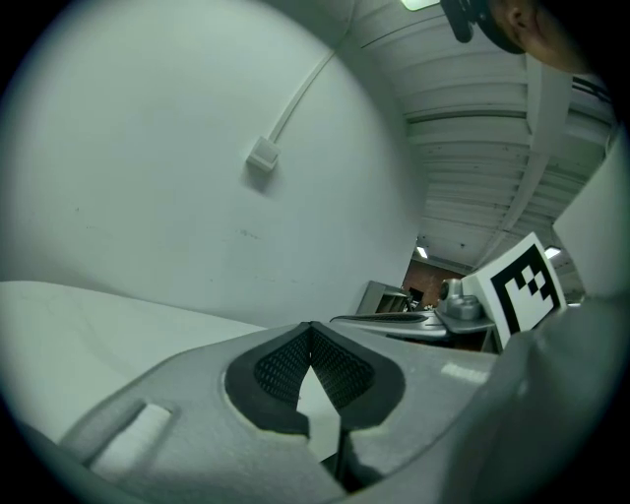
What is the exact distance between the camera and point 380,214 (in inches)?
39.61

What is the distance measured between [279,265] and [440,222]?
3.848 metres

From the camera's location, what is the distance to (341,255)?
83.0 cm

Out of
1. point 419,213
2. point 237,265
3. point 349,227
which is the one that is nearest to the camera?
point 237,265

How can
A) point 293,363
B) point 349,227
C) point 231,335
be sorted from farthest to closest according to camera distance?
point 349,227 → point 231,335 → point 293,363

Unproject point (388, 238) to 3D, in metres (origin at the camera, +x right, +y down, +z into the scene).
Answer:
(0.636, -0.095, 1.170)

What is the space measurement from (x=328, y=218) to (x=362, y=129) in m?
0.601

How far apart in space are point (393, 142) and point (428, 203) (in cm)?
205.0

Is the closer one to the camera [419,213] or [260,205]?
[260,205]

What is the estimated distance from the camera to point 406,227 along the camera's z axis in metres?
1.406

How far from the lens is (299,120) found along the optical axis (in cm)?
49.1

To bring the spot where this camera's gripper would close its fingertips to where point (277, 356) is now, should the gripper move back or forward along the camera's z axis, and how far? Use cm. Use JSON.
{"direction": "back", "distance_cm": 4.2}

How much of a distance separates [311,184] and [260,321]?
639mm

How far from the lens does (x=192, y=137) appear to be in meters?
0.306

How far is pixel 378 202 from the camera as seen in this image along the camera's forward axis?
37.75 inches

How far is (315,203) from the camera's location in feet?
2.102

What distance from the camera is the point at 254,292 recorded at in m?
0.560

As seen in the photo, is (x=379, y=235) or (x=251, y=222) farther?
(x=379, y=235)

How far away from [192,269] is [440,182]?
2.817 m

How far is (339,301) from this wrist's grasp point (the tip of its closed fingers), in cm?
88.4

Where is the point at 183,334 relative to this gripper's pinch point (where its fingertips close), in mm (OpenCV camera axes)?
(-373, 186, 198)

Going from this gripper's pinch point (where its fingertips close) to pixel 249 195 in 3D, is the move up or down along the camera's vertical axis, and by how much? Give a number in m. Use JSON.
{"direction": "up", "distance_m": 0.240}

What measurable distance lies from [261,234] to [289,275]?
22.3 centimetres

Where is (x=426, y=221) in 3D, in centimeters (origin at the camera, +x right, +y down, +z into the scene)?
(274.4, -67.5, 303.8)

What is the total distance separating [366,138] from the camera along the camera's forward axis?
0.747 m

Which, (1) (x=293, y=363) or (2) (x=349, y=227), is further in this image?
(2) (x=349, y=227)

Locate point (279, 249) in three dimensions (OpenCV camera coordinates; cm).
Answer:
(-13.5, -0.2, 58.8)
